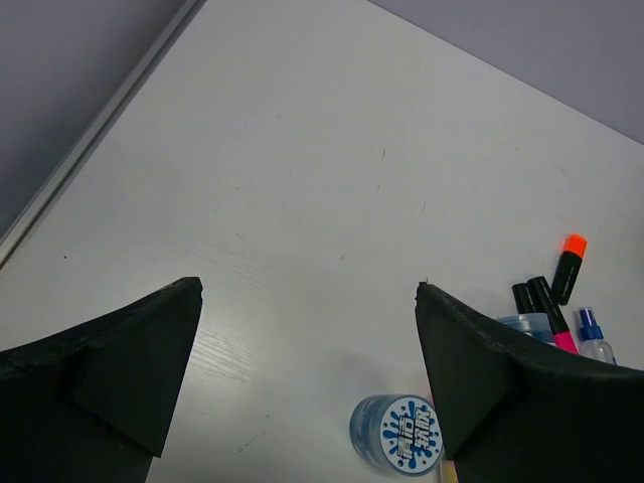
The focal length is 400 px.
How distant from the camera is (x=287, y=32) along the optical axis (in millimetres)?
539

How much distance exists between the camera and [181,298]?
0.426 feet

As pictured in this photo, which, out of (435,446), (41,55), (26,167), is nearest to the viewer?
(435,446)

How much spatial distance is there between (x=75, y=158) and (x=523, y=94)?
642mm

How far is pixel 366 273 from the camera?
445mm

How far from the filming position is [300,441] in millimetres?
367

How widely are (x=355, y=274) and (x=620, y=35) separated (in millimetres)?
510

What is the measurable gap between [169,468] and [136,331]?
297 millimetres

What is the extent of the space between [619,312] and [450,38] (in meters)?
0.473

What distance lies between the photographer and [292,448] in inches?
14.29

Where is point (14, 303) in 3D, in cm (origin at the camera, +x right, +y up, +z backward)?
(-26.9, -5.1, -34.2)

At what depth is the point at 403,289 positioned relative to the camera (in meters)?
0.450

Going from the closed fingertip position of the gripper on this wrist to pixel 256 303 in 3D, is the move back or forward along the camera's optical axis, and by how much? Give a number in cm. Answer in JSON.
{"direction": "forward", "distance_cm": 25.1}

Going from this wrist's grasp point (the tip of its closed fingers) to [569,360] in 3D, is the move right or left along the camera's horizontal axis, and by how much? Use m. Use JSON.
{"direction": "right", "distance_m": 0.053}

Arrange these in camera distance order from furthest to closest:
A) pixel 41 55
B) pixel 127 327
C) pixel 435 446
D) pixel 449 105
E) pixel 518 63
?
1. pixel 518 63
2. pixel 449 105
3. pixel 41 55
4. pixel 435 446
5. pixel 127 327

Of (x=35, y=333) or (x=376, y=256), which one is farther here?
(x=376, y=256)

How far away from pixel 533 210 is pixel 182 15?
54.5 centimetres

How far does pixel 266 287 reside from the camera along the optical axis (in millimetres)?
408

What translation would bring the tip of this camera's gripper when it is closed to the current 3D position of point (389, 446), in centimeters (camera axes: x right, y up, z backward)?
(6.1, -14.7, -17.0)

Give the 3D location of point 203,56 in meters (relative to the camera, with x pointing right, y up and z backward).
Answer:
(-0.147, 0.234, -0.487)

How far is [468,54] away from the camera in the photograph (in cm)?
62.9

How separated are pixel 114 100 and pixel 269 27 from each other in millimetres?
228

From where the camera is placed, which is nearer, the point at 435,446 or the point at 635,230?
the point at 435,446

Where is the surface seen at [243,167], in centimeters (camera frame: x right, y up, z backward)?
(-9.0, 8.8, -44.8)

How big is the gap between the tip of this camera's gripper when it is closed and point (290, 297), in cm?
26.6

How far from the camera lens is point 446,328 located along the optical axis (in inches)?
4.31

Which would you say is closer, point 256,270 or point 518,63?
point 256,270
